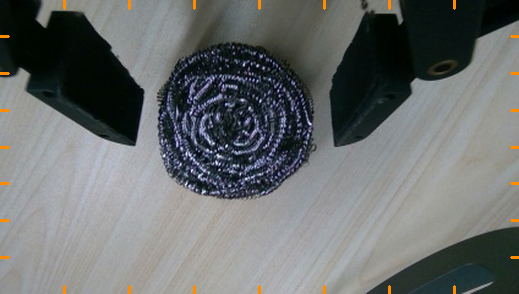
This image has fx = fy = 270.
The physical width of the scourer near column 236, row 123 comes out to 0.054 meters.
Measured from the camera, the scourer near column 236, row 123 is 0.088 meters away.
